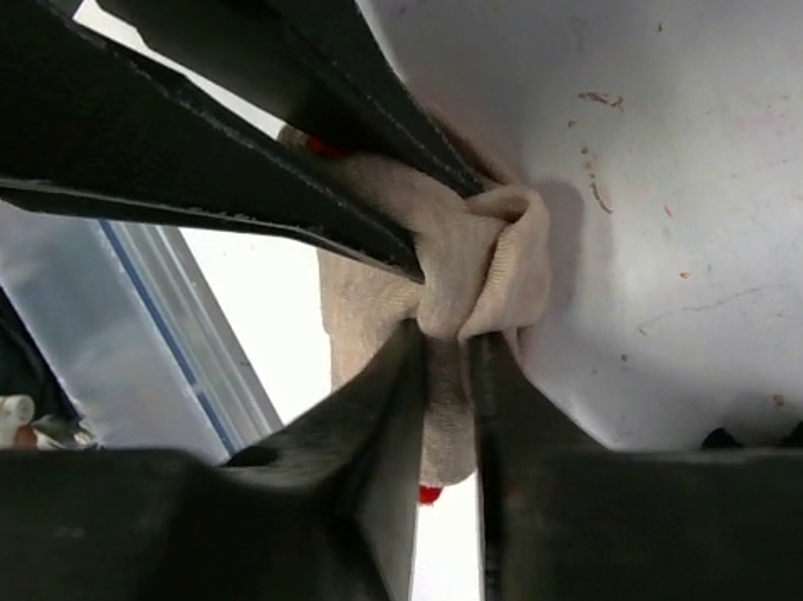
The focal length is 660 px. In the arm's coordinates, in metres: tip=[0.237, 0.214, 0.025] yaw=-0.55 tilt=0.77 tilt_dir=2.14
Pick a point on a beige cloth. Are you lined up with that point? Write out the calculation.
Beige cloth: pixel (481, 245)
Going straight down, the gripper lands at: (494, 301)
Error right in the picture ≈ 0.012 m
Error up in the picture ≈ 0.030 m
Picture right, in the arm's axes = (cos(yaw), sin(yaw)) = (cos(-0.55), sin(-0.55)) = (0.853, -0.523)
Picture up, in the arm's axes = (-sin(yaw), cos(yaw)) = (0.523, 0.853)
Move = error right × picture right + error up × picture up = 0.012 × (0.853, -0.523) + 0.030 × (0.523, 0.853) = (0.026, 0.019) m
Target = tip + move = (0.237, 0.214) + (0.026, 0.019) = (0.263, 0.233) m
Length of the move = √(0.026² + 0.019²) = 0.032 m
Lined up (within 0.02 m)? 0.032 ≥ 0.02, so no
